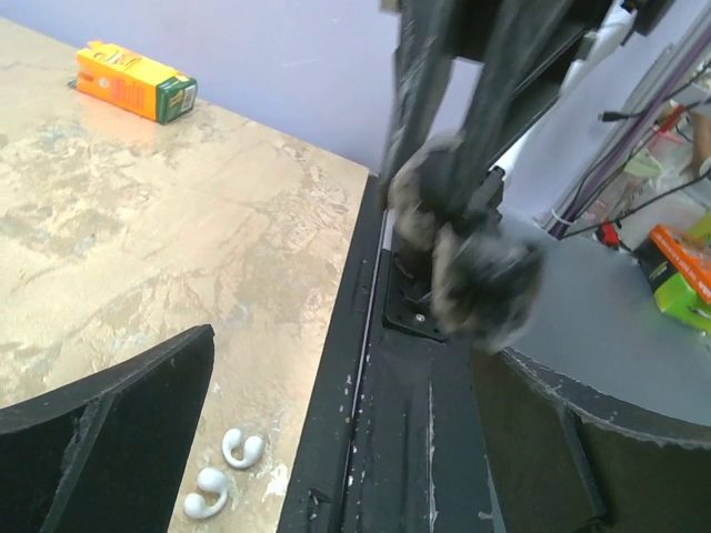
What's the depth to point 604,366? roughly 50.7cm
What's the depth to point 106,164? roughly 46.2cm
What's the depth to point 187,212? roughly 45.1cm
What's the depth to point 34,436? roughly 6.7cm
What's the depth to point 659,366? roughly 55.1cm
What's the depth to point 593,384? roughly 47.4cm
